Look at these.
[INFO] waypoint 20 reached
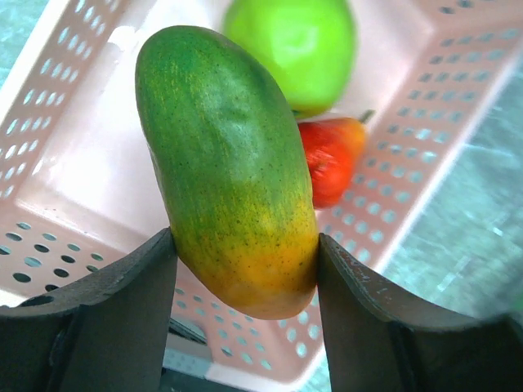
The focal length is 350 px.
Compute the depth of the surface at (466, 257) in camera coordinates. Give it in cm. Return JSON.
{"value_cm": 35.4}
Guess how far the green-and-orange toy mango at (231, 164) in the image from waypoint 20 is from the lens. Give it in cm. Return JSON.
{"value_cm": 11.1}
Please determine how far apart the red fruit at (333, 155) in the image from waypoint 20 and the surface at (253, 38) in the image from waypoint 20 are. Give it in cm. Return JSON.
{"value_cm": 8.4}
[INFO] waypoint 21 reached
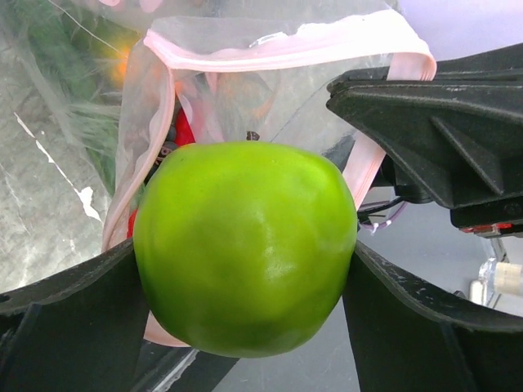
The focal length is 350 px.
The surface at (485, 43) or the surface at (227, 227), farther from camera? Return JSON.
{"value": "surface at (485, 43)"}
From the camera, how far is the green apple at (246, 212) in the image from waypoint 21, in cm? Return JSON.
{"value_cm": 9.7}
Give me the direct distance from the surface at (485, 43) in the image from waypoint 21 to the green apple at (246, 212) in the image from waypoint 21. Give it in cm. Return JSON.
{"value_cm": 66.4}
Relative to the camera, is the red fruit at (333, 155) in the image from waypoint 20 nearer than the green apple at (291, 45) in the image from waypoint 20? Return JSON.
{"value": false}
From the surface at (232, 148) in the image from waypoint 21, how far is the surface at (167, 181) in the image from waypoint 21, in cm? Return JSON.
{"value_cm": 2.2}
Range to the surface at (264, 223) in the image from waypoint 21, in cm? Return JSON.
{"value_cm": 9.7}
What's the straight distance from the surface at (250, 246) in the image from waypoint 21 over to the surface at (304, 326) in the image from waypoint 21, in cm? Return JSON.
{"value_cm": 3.3}
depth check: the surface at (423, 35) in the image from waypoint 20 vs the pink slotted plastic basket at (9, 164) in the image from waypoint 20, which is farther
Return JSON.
{"value": "surface at (423, 35) in the image from waypoint 20"}
